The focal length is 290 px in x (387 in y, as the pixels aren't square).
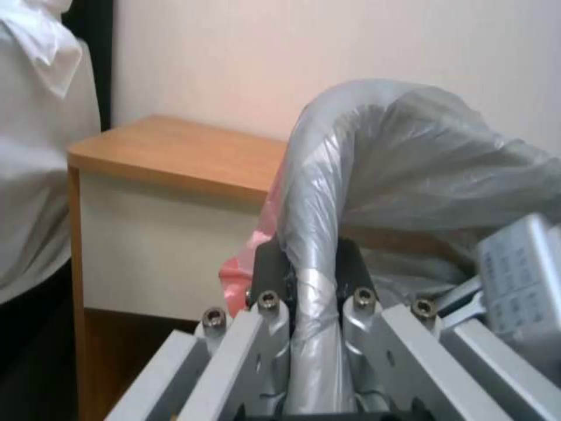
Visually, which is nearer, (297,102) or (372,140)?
(372,140)

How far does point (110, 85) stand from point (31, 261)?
34.8cm

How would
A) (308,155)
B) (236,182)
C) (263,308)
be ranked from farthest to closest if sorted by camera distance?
1. (236,182)
2. (308,155)
3. (263,308)

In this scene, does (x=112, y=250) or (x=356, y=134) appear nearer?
(x=356, y=134)

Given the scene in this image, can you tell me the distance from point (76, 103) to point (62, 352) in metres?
0.392

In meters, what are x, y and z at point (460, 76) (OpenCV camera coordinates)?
(0.440, -0.251, 0.686)

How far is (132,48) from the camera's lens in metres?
0.599

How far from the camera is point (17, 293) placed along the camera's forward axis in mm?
342

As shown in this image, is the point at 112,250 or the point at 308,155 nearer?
the point at 308,155

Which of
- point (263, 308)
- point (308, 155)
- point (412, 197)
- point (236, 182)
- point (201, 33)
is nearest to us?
point (263, 308)

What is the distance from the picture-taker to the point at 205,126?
637 mm

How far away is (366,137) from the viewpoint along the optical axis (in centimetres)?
13.7

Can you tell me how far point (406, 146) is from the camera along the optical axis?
0.143 meters

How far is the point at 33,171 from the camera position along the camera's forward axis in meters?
0.362

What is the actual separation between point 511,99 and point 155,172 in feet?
2.775

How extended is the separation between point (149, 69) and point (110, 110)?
11.2cm

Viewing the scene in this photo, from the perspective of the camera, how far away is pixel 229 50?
620mm

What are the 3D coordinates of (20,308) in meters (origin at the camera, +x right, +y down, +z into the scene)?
(-0.387, 0.106, 0.424)

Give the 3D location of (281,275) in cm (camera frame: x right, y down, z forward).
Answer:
(0.1, 1.9, 11.6)

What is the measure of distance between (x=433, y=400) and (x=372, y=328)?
2.7 centimetres

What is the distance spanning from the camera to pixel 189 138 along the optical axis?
496mm

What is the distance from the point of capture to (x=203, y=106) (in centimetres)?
64.5

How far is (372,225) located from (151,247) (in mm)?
309
